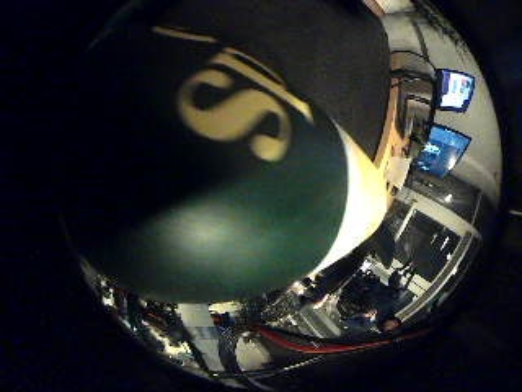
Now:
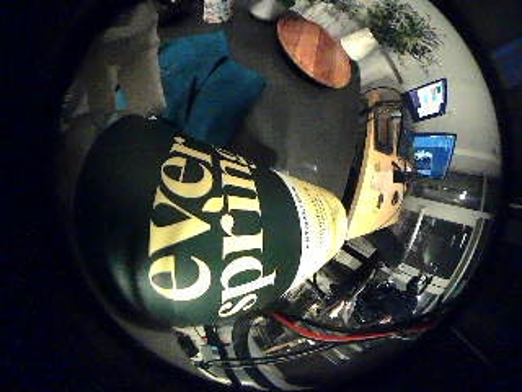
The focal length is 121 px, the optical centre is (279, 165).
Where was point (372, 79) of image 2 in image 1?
[397, 46]
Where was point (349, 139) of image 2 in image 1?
[380, 98]
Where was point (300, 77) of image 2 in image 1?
out of view
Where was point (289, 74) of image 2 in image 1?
out of view
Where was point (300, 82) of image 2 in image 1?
out of view
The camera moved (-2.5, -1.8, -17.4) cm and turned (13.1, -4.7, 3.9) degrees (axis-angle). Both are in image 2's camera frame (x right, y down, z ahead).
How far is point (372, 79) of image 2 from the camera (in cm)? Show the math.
In image 1: (397, 46)
Lens distortion: too large to triangulate
Depth ≈ 46.0 cm
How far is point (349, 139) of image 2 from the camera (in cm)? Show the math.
In image 1: (380, 98)
Lens distortion: too large to triangulate
Depth ≈ 35.3 cm
